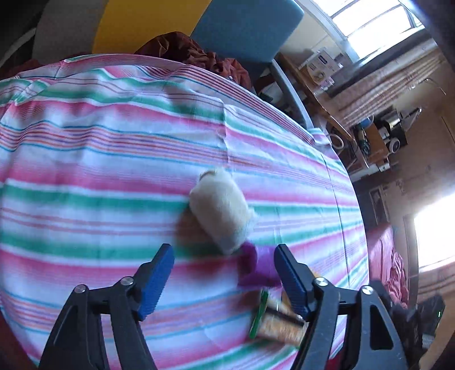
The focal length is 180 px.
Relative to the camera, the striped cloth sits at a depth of 14.8cm.
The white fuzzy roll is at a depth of 15.3cm.
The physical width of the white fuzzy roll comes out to 5.1cm.
